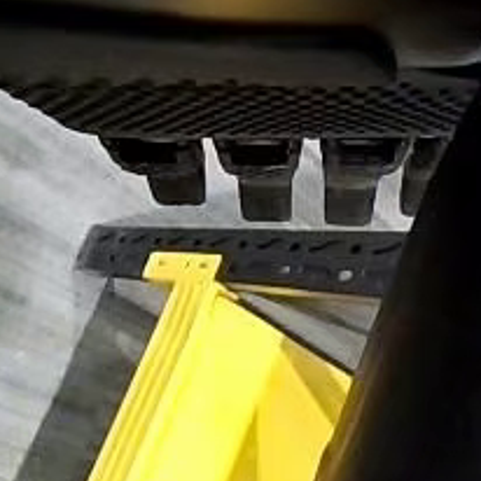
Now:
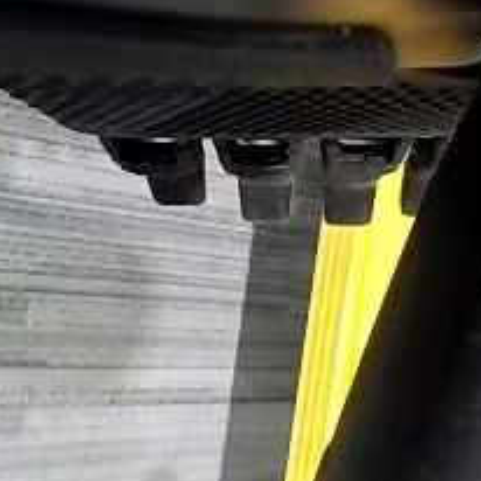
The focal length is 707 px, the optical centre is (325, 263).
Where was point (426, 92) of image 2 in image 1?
on the gripper
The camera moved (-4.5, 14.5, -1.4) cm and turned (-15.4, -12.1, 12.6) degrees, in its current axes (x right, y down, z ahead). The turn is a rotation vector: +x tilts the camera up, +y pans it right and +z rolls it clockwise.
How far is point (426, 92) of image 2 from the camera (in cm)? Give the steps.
Same point in image 1: it moves with the camera, so can't triangulate
Depth by eye ≈ 8.7 cm
